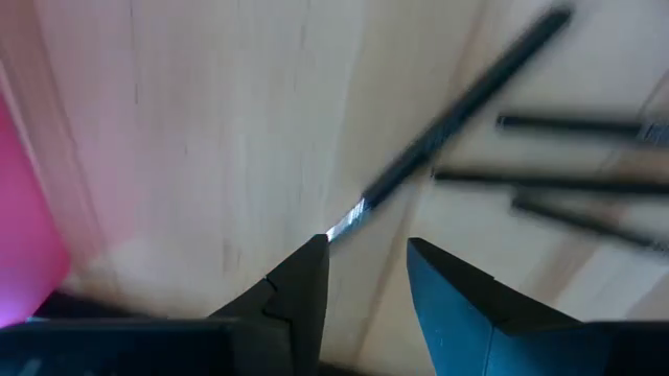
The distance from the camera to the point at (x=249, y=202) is 141 mm.
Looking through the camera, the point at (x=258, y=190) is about 137 mm away.
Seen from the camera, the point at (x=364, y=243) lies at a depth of 143 mm.
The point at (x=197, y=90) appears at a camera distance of 120 mm.
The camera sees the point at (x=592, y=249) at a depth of 126 mm.
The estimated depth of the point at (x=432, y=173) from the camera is 120 mm.
